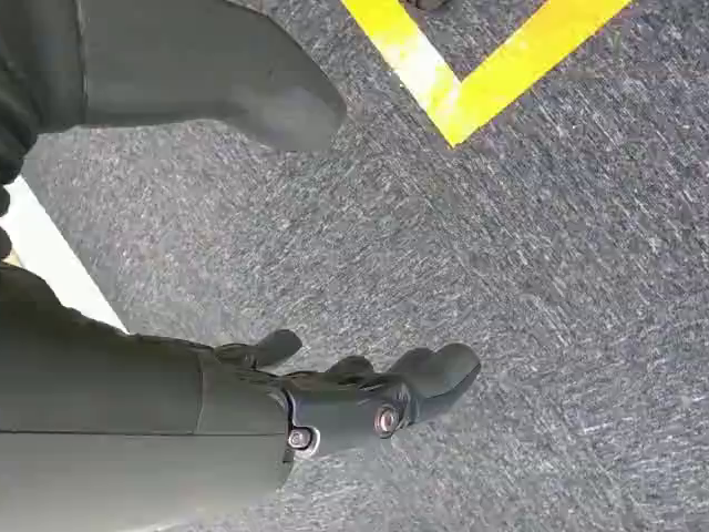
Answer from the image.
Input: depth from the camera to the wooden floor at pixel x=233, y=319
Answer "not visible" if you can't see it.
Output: not visible
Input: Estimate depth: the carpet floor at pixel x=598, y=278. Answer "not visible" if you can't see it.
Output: 22.9 in
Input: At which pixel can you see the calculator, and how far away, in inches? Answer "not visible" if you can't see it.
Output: not visible
